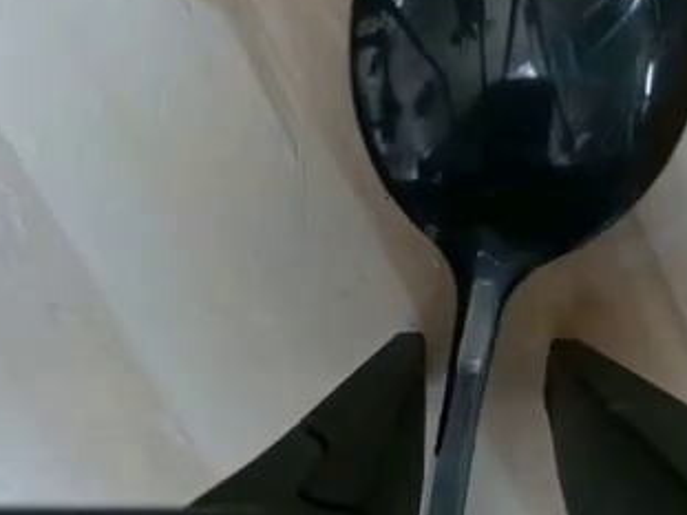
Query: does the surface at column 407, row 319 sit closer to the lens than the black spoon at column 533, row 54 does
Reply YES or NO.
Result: NO.
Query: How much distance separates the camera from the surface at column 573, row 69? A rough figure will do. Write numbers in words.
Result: Seventy-five millimetres.
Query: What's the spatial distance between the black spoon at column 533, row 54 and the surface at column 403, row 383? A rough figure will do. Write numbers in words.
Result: Forty-one millimetres.
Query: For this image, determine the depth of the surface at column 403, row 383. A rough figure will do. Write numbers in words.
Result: Eighty-five millimetres.
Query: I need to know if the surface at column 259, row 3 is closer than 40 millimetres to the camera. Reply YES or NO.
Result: NO.
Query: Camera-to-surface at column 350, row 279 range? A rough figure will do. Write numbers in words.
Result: One hundred five millimetres.
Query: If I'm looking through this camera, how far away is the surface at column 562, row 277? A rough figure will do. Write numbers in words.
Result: Ninety-nine millimetres.
